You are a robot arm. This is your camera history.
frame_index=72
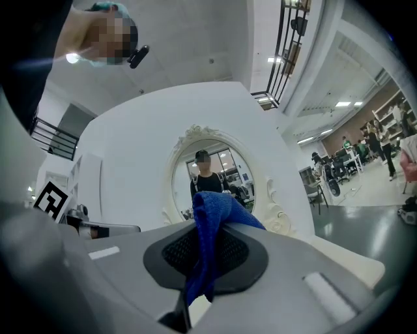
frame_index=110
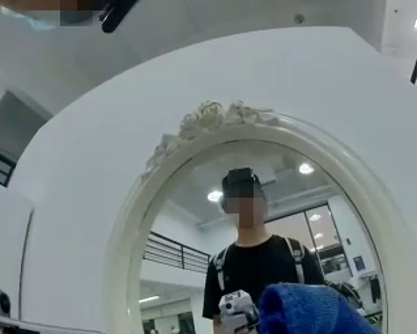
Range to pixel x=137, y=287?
Around 385 millimeters.
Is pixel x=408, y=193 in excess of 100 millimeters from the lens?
Yes.
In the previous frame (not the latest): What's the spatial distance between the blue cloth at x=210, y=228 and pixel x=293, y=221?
Around 567 millimeters.
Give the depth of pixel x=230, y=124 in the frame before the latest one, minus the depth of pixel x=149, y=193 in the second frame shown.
151 millimeters.
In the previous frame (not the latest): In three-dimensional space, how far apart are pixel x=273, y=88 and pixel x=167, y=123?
Around 3487 millimeters.
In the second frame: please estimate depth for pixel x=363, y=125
Around 319 millimeters.
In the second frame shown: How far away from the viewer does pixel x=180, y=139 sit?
Around 468 millimeters.
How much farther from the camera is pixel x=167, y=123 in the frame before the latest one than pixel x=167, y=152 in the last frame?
270 millimeters.
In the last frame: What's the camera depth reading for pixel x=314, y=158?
Around 311 millimeters.
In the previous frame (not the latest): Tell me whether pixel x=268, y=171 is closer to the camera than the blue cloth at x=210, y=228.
No.
